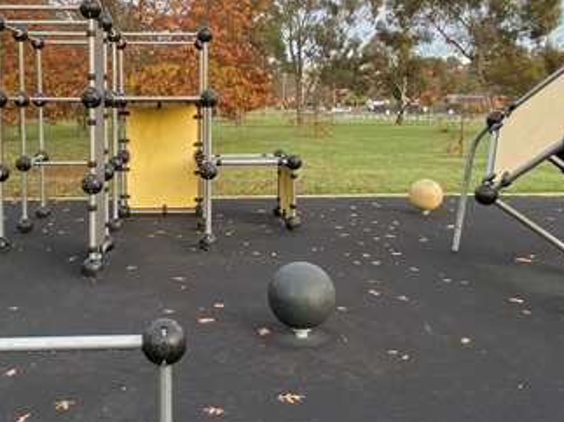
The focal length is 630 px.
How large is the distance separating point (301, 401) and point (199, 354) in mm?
872

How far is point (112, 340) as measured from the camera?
2.69 meters

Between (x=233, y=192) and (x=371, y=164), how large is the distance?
7.00m

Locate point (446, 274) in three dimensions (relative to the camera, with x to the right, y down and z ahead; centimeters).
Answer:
(155, 60, 651)

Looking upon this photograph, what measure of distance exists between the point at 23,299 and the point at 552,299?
453 centimetres

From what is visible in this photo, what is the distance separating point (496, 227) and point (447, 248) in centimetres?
177

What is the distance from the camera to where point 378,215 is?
9.71m

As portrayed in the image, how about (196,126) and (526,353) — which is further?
(196,126)

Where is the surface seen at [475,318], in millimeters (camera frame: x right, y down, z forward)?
(1459, 810, 5225)

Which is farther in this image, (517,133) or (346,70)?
(346,70)

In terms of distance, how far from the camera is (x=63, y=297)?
526 cm

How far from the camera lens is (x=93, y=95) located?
5.25 meters

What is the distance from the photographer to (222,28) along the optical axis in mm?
13909

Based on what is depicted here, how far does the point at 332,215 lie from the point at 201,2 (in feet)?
22.4

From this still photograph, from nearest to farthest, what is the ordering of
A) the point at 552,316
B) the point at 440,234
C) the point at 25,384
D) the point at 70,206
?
the point at 25,384
the point at 552,316
the point at 440,234
the point at 70,206

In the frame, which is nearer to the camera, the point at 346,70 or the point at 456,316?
the point at 456,316

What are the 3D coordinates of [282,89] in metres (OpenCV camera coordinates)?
(-0.25, -10.54, 54.18)

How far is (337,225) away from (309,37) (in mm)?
36282

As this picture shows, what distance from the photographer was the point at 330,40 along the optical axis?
43.7m

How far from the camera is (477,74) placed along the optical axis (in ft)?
148

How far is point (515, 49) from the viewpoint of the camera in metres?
43.8

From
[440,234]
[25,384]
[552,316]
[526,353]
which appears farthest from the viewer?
[440,234]

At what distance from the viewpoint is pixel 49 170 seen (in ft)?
53.2
